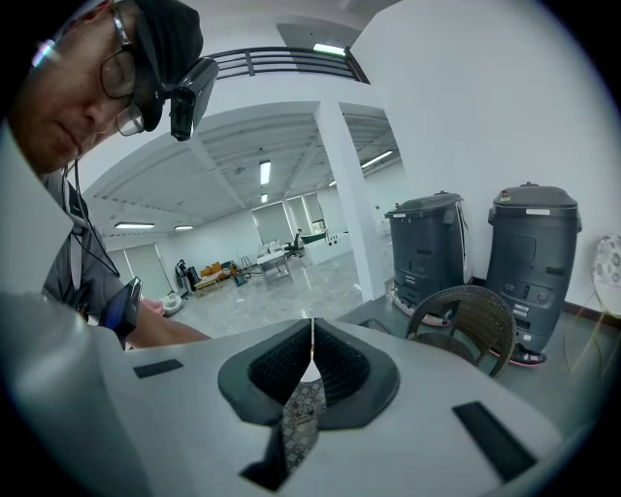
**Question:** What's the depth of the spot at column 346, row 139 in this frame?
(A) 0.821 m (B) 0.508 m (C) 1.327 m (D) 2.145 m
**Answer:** C

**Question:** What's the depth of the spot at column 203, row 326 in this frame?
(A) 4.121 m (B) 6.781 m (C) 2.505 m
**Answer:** C

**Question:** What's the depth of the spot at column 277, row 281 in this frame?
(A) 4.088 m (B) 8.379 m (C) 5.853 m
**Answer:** A

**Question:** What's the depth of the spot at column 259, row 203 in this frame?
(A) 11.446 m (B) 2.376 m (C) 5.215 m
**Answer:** C

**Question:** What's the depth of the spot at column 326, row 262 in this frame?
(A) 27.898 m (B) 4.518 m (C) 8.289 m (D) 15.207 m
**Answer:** B

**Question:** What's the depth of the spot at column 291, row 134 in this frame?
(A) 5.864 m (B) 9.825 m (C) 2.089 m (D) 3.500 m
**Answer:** C

